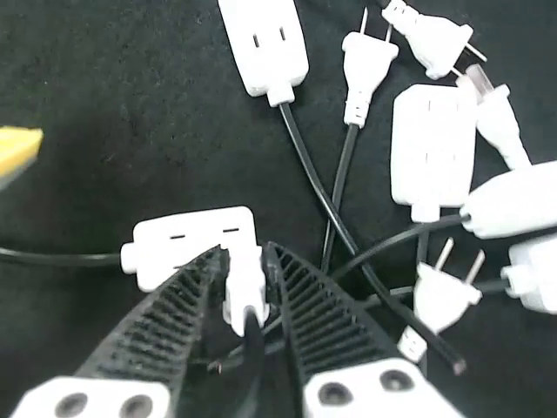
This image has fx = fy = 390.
straight-line distance pixel (264, 139) to the outlet socket at (187, 245): 0.06 meters
pixel (312, 242) camera depth: 0.18 meters
3D dist pixel (410, 250) to pixel (143, 151): 0.13 meters
range to the outlet socket at (187, 245): 0.16 meters
nearer to lens (pixel (472, 228) / pixel (544, 109)): pixel (472, 228)
pixel (143, 151) depth value: 0.18 meters
range to pixel (264, 139): 0.18 meters
